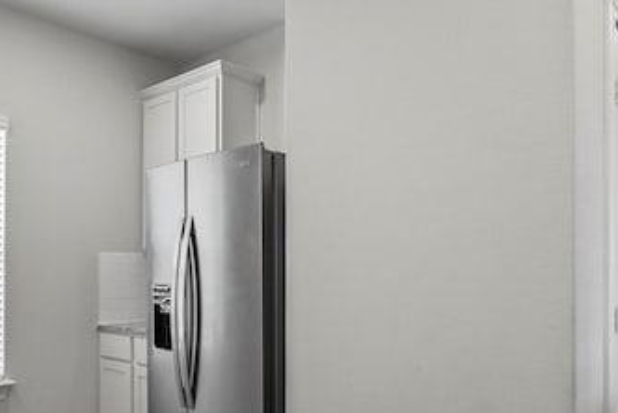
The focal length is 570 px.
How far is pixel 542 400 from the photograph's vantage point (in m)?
1.55

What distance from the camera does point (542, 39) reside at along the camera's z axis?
166 cm

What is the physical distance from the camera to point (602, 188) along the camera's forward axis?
178cm

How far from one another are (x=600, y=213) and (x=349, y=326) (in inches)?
36.7

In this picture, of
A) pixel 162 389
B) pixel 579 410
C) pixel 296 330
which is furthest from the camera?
pixel 162 389

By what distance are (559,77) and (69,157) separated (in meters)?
3.17

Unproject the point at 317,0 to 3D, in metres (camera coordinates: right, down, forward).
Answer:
(0.04, -0.80, 2.35)

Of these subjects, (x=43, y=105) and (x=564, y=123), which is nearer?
(x=564, y=123)

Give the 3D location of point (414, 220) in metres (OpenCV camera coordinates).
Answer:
(0.36, 0.05, 1.91)

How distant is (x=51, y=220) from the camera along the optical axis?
369 cm

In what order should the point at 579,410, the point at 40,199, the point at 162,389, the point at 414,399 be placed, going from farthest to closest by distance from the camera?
the point at 40,199 → the point at 162,389 → the point at 414,399 → the point at 579,410

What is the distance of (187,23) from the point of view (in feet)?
12.5

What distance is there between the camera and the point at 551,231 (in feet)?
5.20

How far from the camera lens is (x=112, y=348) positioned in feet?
12.1

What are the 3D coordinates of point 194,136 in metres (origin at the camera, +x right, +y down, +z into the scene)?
(-0.74, -0.44, 3.78)

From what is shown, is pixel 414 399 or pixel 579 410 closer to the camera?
pixel 579 410

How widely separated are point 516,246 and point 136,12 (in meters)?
2.92

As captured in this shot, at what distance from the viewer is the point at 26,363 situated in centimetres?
347

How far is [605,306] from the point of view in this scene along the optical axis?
178 centimetres

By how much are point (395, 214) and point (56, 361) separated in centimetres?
270

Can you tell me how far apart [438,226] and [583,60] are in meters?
0.63

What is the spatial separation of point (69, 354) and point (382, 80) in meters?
2.81
